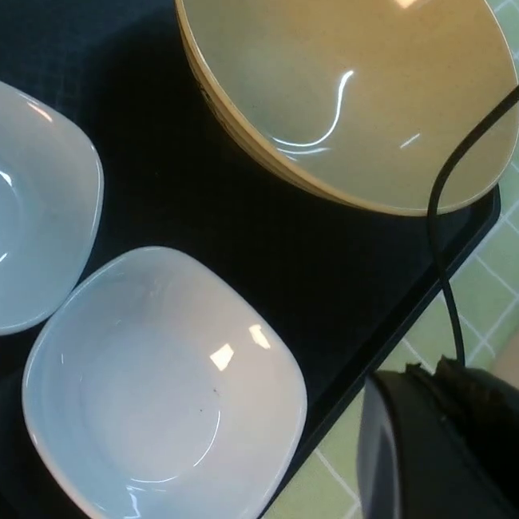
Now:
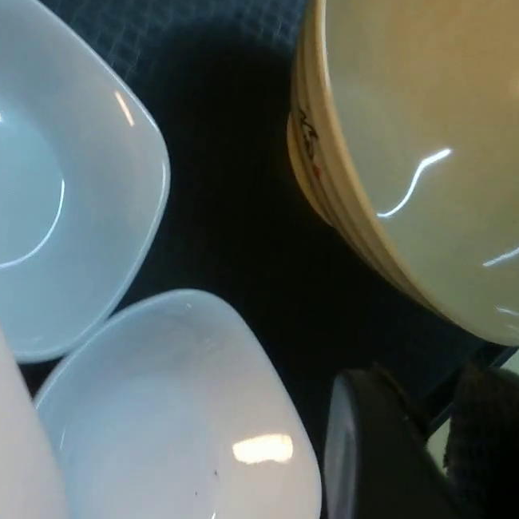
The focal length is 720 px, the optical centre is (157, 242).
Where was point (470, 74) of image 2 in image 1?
[363, 1]
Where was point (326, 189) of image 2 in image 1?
[229, 136]
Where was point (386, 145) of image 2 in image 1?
[307, 86]
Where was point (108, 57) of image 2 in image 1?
[35, 89]
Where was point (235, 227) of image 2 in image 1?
[181, 193]
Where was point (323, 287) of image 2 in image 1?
[278, 221]
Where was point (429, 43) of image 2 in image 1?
out of view
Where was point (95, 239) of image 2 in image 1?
[50, 232]
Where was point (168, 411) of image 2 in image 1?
[153, 353]
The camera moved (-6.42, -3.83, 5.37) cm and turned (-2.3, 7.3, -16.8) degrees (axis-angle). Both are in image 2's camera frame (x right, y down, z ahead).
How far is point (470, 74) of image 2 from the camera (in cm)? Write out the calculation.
Same point in image 1: (363, 1)
Lens distortion: small
With the camera's turn undone = (363, 1) rotated by (2.3, -7.3, 16.8) degrees = (333, 33)
Parallax in x = 333 - 470 = -137 px
Pixels from centre = 333 - 157 = 176 px
Depth = (focal length * move right - pixels from centre * move ahead) / parallax = (720 * (-6.42) - 176 * 5.37) / (-137) = (-4622.4 - 945.12) / (-137) = -5567.52 / (-137) = 40.6 cm
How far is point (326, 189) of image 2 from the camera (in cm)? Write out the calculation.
Same point in image 1: (229, 136)
Lens distortion: small
With the camera's turn undone = (229, 136) rotated by (2.3, -7.3, 16.8) degrees = (170, 120)
Parallax in x = 170 - 326 = -156 px
Pixels from centre = 170 - 157 = 13 px
Depth = (focal length * move right - pixels from centre * move ahead) / parallax = (720 * (-6.42) - 13 * 5.37) / (-156) = (-4622.4 - 69.81) / (-156) = -4692.21 / (-156) = 30.1 cm
